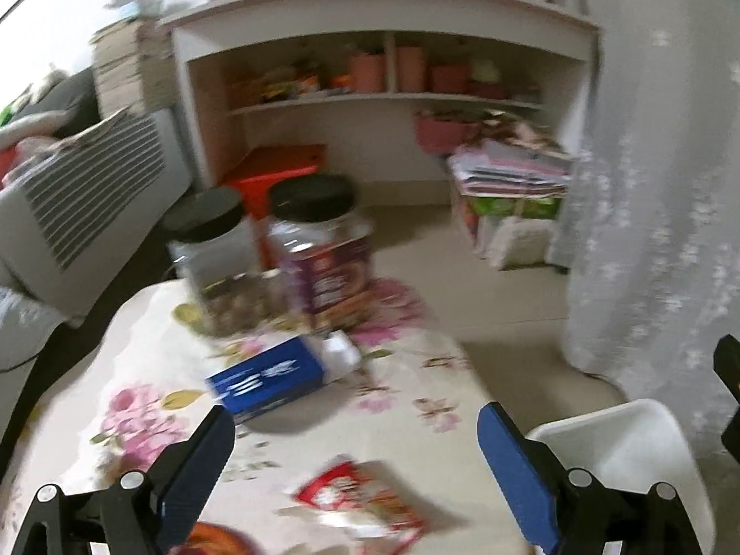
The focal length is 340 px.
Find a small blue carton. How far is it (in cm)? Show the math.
Position in the image: (287, 371)
Opposite edges: (220, 401), (317, 358)
Span in pixels = sqrt((317 - 220)^2 + (401 - 358)^2) = 106 px
True span: about 9.8 cm
Depth = focal length * true span / span in pixels = 340 * 9.8 / 106 = 31.4 cm
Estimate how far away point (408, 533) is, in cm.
22.6
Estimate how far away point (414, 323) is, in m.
0.400
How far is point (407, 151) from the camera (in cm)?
107.7
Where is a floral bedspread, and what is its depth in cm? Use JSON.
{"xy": [405, 416], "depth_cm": 30.8}
